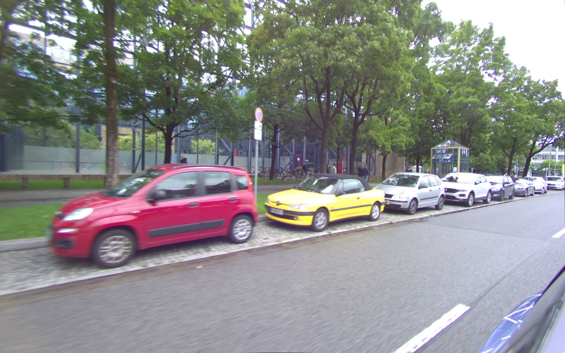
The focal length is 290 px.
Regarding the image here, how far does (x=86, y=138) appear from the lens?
32456 millimetres

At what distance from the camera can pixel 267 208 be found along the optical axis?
25.8 feet

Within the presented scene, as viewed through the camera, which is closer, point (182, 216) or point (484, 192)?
point (182, 216)

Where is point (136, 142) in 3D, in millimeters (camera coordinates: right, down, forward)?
(-12367, -2587, 25323)

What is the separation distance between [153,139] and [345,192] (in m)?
22.7

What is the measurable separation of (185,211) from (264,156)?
27963mm

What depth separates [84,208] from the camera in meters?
4.30

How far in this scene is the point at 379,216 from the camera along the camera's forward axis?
9.54 m

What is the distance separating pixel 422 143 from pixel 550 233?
105 ft

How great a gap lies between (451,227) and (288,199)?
15.1 feet

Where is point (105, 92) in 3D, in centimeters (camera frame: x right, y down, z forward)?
(-455, -202, 765)

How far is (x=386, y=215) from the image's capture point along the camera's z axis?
9733mm

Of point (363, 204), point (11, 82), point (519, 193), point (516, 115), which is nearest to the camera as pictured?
point (363, 204)

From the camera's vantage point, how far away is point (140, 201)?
4636mm

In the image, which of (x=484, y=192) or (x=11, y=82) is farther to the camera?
(x=484, y=192)

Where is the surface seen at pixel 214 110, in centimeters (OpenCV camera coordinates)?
(-311, -290, 1409)

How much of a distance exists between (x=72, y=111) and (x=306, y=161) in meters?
25.9

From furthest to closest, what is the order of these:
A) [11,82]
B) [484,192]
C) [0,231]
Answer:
1. [484,192]
2. [11,82]
3. [0,231]

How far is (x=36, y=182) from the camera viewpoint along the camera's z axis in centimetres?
1460

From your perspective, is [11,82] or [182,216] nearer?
[182,216]

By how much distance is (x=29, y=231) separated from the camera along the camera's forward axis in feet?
18.0

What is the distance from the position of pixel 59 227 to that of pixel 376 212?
7716mm

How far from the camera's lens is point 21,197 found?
988cm
